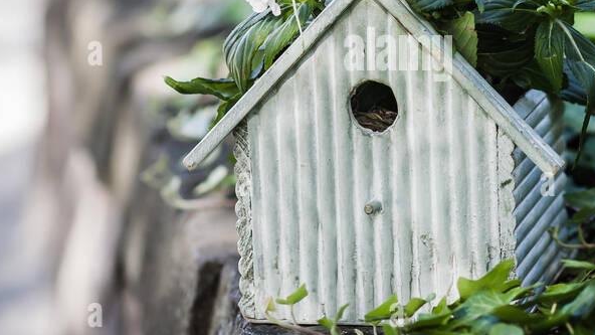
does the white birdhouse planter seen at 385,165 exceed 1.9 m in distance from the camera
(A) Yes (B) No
B
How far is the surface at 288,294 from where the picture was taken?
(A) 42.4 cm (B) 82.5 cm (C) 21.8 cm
B
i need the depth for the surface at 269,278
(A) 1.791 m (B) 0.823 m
B
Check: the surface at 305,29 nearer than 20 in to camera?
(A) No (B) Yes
A
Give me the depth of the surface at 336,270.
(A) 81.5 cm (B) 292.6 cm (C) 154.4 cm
A
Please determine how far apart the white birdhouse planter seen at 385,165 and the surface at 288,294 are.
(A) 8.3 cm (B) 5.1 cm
A
